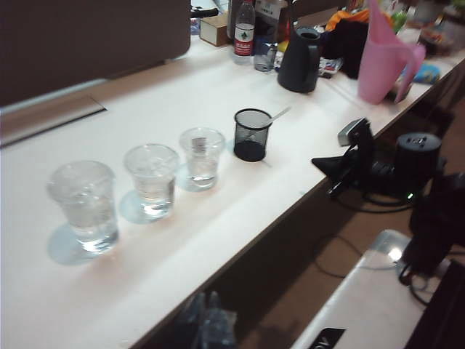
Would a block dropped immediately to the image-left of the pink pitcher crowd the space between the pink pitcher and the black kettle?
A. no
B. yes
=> B
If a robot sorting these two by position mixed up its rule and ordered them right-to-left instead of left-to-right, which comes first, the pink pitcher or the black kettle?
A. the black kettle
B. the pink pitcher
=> B
